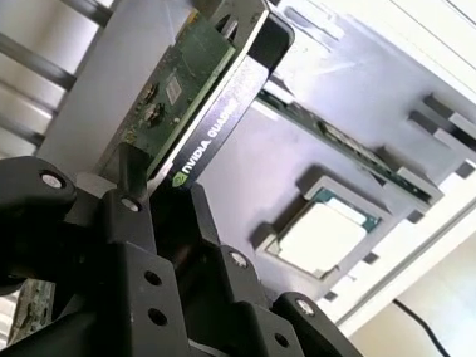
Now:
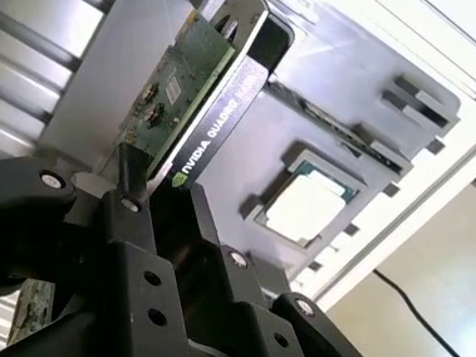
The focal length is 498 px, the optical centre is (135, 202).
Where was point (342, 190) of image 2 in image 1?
[363, 218]
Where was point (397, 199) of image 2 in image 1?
[422, 225]
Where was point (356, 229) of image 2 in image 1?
[376, 257]
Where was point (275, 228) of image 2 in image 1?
[289, 259]
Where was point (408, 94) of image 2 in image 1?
[440, 116]
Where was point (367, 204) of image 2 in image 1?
[389, 231]
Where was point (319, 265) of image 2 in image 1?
[335, 295]
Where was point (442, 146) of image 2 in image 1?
[473, 169]
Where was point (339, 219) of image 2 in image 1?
[359, 248]
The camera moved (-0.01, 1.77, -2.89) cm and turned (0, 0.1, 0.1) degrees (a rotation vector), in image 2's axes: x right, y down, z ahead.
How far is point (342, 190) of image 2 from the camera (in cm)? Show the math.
Match in image 1: (363, 218)
Lens distortion: small
Without the rotation = (363, 218) rotated by (0, -0.1, -0.1) degrees = (362, 218)
Disparity in y = 218 - 190 = 28 px
Pixels from centre = 218 - 202 = 16 px
Depth = (focal length × move down - pixels from centre × move ahead) / disparity = (498 × 1.77 - 16 × (-2.89)) / 28 = (881.46 - (-46.24)) / 28 = 927.7 / 28 = 33.1 cm
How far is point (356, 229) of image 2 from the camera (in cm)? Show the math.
Match in image 1: (376, 257)
Lens distortion: small
Without the rotation = (376, 257) rotated by (0, -0.1, -0.1) degrees = (375, 257)
Disparity in y = 257 - 229 = 28 px
Pixels from centre = 257 - 202 = 55 px
Depth = (focal length × move down - pixels from centre × move ahead) / disparity = (498 × 1.77 - 55 × (-2.89)) / 28 = (881.46 - (-158.95)) / 28 = 1040.41 / 28 = 37.2 cm
